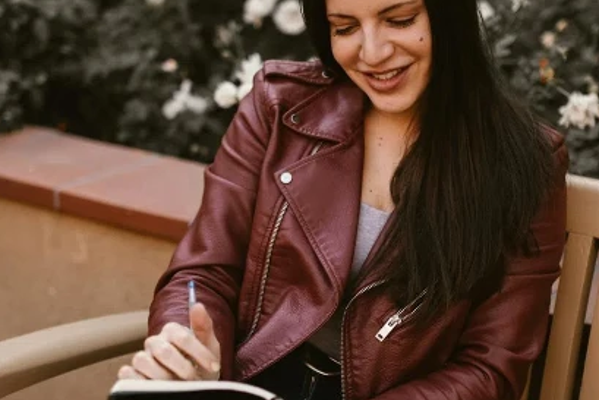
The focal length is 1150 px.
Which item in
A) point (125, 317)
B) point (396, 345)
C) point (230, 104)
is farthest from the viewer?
point (230, 104)

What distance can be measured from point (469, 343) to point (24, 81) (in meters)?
1.89

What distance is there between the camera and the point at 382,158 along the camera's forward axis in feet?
6.76

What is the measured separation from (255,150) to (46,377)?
0.56 metres

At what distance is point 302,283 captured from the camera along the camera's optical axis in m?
1.99

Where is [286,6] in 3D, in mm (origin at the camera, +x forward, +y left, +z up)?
(3314, 38, 558)

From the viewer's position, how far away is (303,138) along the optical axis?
6.76 feet

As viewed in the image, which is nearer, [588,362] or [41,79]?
[588,362]

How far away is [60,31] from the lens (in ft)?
11.4

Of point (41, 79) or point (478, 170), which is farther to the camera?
point (41, 79)

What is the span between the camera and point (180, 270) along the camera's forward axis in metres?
2.06

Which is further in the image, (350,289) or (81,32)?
(81,32)

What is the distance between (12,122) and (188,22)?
603mm

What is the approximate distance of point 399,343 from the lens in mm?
1889

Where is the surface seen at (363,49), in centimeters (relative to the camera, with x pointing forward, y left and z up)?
(188, -11, 25)

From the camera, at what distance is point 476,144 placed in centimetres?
194

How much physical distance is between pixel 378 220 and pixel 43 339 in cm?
67

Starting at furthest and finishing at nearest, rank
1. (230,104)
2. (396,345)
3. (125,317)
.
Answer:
(230,104) → (125,317) → (396,345)

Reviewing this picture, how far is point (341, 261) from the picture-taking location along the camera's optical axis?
1.95 meters

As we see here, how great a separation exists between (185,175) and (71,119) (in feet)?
2.92

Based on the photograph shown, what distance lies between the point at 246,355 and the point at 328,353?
0.48ft

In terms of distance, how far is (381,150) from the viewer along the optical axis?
207 cm

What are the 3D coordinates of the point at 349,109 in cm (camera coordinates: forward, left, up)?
(206, -9, 16)
